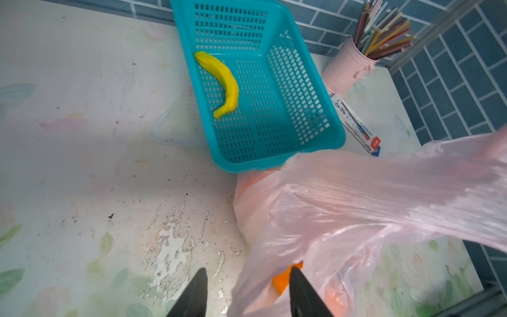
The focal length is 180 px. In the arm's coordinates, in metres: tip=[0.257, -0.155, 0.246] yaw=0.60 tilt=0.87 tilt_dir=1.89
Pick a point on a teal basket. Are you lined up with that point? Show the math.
Teal basket: pixel (284, 120)
Where the gripper would land if it went straight down: (200, 254)
Offset right in the picture ~ 0.179 m
Offset up in the picture ~ 0.285 m
Picture right, in the arm's axes = (cos(yaw), sin(yaw)) = (cos(0.60), sin(0.60)) = (0.825, 0.565)
Picture up, in the arm's axes = (-sin(yaw), cos(yaw)) = (-0.565, 0.825)
Move = offset right * picture right + offset up * picture up = 0.179 * (0.825, 0.565) + 0.285 * (-0.565, 0.825) = (-0.013, 0.336) m
Target = tip + move = (0.257, -0.155) + (-0.013, 0.336) = (0.244, 0.181) m
Length of the move = sqrt((-0.013)**2 + 0.336**2) = 0.336 m
Lined up (within 0.02 m)? 0.336 >= 0.02, so no
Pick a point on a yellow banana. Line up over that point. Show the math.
Yellow banana: pixel (217, 68)
Where the gripper would land if it went straight down: (200, 254)
Offset right in the picture ~ 0.002 m
Offset up in the picture ~ 0.359 m
Picture right, in the arm's axes = (cos(yaw), sin(yaw)) = (cos(0.60), sin(0.60)) = (0.825, 0.565)
Picture up, in the arm's axes = (-sin(yaw), cos(yaw)) = (-0.565, 0.825)
Move = offset right * picture right + offset up * picture up = 0.002 * (0.825, 0.565) + 0.359 * (-0.565, 0.825) = (-0.201, 0.297) m
Target = tip + move = (0.257, -0.155) + (-0.201, 0.297) = (0.056, 0.142) m
Length of the move = sqrt((-0.201)**2 + 0.297**2) = 0.359 m
Lined up already (within 0.02 m)? 0.359 >= 0.02, so no
